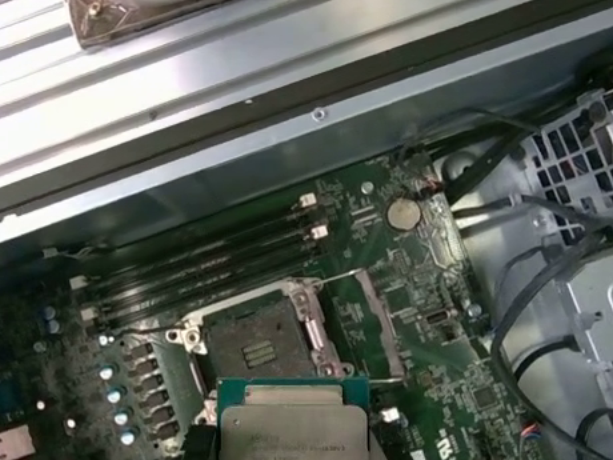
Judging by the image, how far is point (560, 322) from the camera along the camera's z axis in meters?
0.351

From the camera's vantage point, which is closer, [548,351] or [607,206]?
[607,206]

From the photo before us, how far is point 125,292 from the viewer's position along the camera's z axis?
32.1cm

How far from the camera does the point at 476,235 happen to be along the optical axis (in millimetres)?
355

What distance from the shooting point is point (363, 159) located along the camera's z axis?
0.338 metres

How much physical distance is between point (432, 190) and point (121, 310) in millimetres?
204

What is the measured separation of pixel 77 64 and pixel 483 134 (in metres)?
0.280

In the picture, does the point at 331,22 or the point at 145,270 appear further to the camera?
the point at 331,22

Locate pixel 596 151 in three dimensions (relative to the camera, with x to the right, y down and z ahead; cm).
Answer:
(15.2, -4.1, 29.1)

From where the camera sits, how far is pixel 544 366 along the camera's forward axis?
348mm

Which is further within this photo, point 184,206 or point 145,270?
point 145,270

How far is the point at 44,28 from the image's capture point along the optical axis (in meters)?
0.361

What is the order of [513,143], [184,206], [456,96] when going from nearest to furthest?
[456,96]
[184,206]
[513,143]

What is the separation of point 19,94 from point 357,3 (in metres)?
0.244

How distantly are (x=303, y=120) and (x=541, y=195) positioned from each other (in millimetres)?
226

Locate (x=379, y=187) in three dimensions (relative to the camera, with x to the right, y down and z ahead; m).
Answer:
(0.045, -0.027, 0.340)

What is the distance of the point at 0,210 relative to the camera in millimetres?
178

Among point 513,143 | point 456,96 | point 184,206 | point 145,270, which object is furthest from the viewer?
point 513,143

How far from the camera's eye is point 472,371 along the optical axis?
1.089 feet

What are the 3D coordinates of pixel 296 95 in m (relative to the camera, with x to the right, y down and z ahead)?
(-0.004, -0.047, 0.188)

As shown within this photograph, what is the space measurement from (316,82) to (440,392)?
221 mm

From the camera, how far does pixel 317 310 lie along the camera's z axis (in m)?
0.316

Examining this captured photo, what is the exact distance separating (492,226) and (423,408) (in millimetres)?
126
